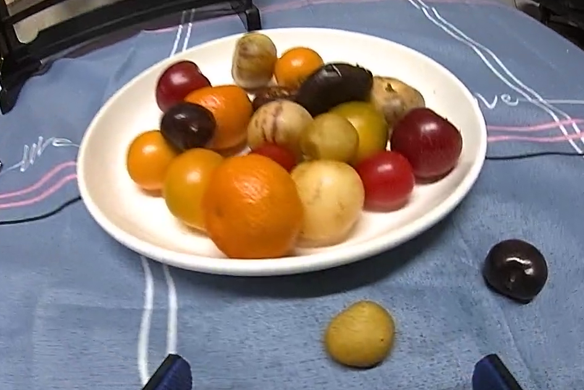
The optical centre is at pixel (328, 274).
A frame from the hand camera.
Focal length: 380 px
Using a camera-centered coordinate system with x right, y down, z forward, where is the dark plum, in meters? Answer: 0.086, 0.008, 0.162
